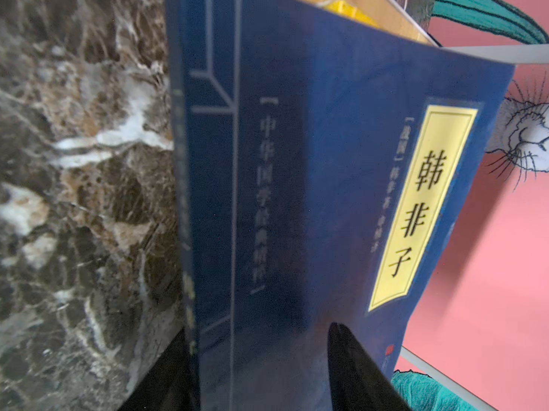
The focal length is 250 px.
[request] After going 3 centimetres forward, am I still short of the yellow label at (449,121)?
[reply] Yes.
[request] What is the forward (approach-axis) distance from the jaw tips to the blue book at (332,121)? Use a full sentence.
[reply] Counting only the direction the gripper points, the blue book at (332,121) is ahead of the jaw tips by 1.0 centimetres.
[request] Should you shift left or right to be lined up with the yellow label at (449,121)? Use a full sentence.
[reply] Relative to the gripper, the yellow label at (449,121) is on the right.
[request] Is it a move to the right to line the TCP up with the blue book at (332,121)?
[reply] Yes.
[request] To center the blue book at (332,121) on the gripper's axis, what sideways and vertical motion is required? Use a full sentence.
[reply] The alignment correction needed for the blue book at (332,121) in the gripper's own frame is 2.0 centimetres right and 7.3 centimetres up.
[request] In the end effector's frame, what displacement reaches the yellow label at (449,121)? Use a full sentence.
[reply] The fingertips will meet the yellow label at (449,121) after a gripper-frame move of 7.8 centimetres right, 6.7 centimetres up and 4.3 centimetres forward.
